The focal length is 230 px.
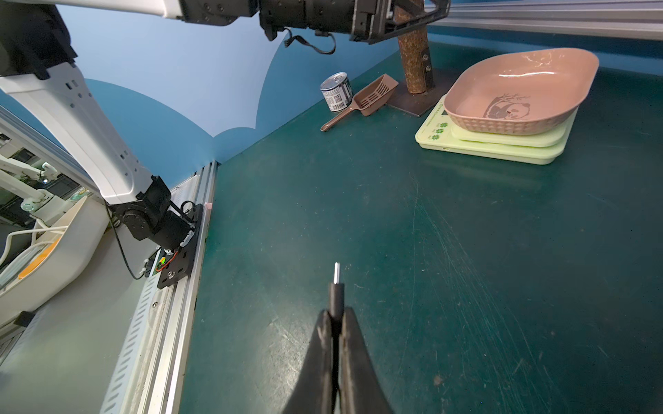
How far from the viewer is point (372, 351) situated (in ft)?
0.78

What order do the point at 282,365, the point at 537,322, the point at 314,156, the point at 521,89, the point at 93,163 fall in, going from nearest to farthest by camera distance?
the point at 537,322, the point at 282,365, the point at 521,89, the point at 93,163, the point at 314,156

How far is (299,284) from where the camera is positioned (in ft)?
1.07

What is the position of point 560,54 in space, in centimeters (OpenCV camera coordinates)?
(29.4, -16.7, 29.7)

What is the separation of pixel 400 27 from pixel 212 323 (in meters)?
0.44

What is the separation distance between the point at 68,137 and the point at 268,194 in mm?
308

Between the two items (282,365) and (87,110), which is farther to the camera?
(87,110)

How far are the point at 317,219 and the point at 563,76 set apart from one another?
1.252 feet

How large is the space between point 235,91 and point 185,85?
0.419ft

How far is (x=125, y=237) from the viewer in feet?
2.18

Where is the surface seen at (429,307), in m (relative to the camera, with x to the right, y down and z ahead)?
(0.102, 0.110, 0.241)

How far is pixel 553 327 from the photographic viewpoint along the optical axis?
0.637 feet

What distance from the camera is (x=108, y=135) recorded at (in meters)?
0.36

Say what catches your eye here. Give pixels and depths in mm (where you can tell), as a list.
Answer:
- pink panda dish (520, 89): 330 mm
- black cable plug (337, 286)
- brown scoop (369, 97)
- scale (495, 148): 304 mm
- tin can (337, 91): 583 mm

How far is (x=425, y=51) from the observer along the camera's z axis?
45.5 cm

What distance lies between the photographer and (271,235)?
41.9 centimetres

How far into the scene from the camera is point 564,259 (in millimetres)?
221

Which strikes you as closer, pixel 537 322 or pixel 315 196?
pixel 537 322
